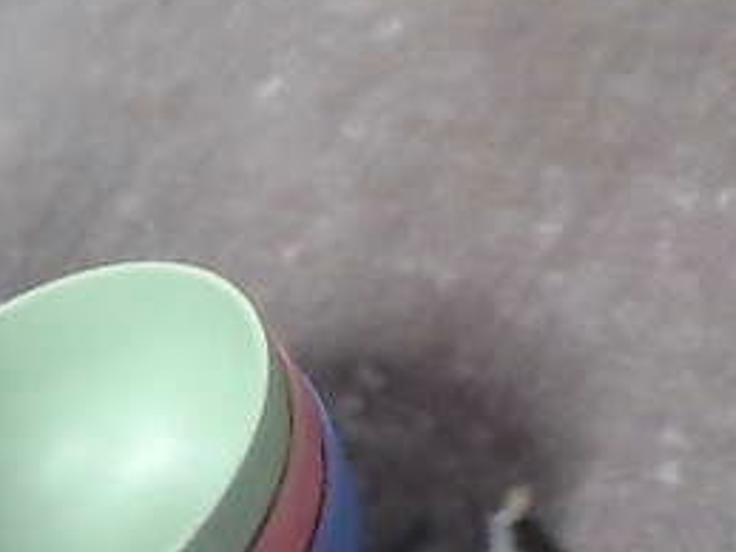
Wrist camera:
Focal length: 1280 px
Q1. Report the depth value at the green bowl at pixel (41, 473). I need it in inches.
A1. 17.4in.

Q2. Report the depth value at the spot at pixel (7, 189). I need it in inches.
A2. 26.1in.

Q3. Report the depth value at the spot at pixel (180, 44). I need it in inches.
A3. 27.0in.

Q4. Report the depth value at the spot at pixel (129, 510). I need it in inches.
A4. 17.7in.

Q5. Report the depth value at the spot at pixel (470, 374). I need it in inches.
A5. 18.3in.

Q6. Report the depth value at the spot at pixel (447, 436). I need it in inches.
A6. 17.8in.

